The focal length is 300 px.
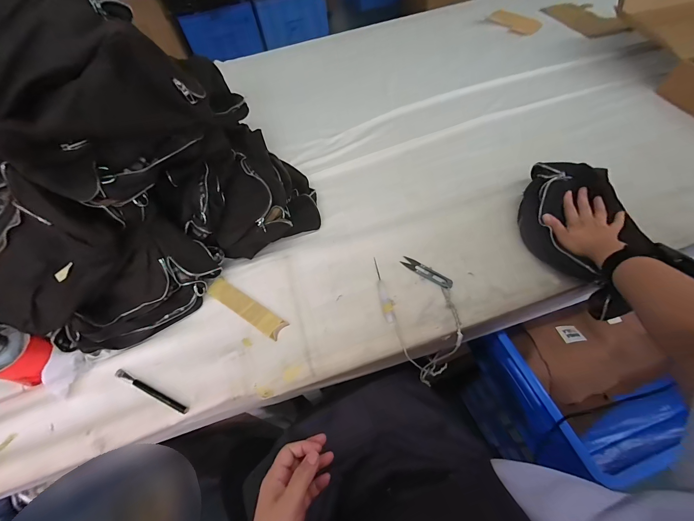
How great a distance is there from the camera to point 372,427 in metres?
0.557

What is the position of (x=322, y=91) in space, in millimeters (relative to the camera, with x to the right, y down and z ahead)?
(-92, -624, 1099)

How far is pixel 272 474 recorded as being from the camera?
349mm

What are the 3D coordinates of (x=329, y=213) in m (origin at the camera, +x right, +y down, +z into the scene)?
(-0.040, -0.107, 0.670)

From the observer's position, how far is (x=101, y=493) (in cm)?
107.8

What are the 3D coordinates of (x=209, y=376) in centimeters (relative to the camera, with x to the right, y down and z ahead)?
(-21.6, 18.2, 46.6)

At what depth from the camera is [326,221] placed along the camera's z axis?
0.658 metres

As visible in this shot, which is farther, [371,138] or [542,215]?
[371,138]

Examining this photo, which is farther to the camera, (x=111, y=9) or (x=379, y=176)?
(x=379, y=176)

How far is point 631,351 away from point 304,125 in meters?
1.210

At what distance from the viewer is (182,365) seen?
0.481 m

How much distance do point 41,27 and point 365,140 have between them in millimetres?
603

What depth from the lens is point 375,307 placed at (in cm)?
52.0

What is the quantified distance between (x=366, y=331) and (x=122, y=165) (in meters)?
0.461

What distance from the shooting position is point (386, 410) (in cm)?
56.1

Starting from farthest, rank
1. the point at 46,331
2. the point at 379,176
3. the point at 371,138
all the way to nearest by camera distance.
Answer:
the point at 371,138
the point at 379,176
the point at 46,331

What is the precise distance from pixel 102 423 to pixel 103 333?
0.482 feet

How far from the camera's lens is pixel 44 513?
3.368 feet

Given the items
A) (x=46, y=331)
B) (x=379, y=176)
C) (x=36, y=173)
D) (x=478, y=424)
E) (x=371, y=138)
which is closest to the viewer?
(x=36, y=173)

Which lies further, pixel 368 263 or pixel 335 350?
pixel 368 263

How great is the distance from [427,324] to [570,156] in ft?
3.251

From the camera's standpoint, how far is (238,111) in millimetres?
704

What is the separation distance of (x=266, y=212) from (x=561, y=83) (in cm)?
116.9
